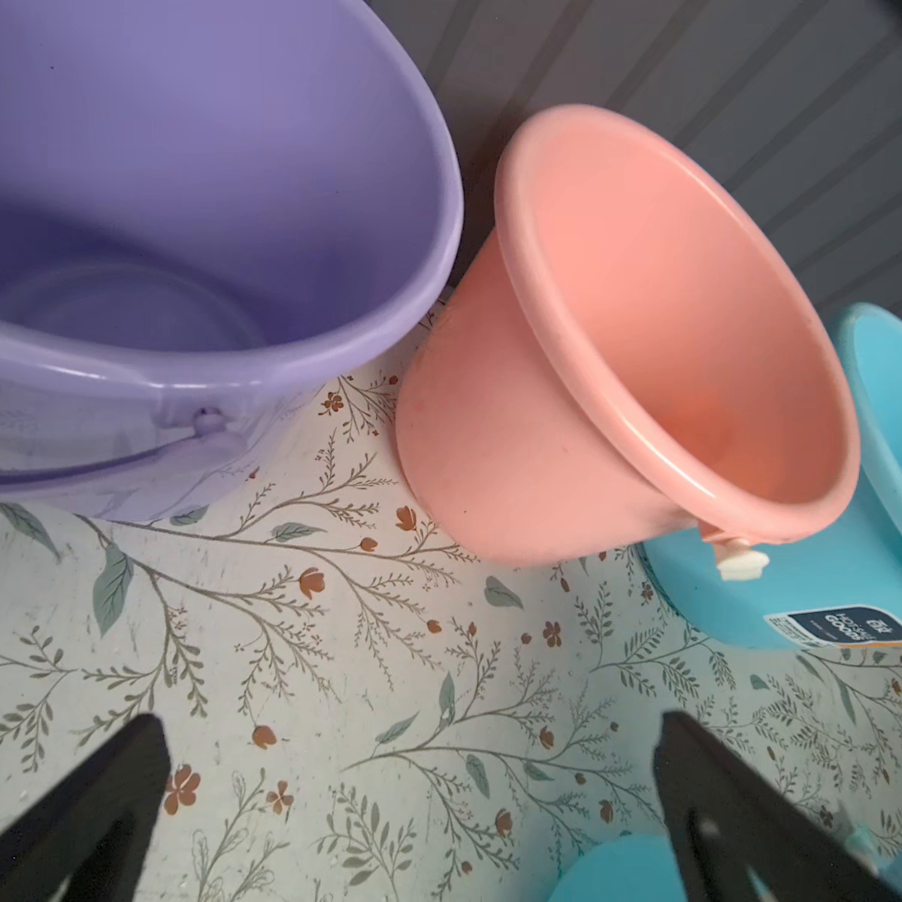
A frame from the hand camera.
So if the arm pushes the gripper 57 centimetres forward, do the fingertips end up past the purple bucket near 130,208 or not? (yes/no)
Yes.
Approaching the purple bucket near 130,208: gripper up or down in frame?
Up.
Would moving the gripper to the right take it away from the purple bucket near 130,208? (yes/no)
Yes.
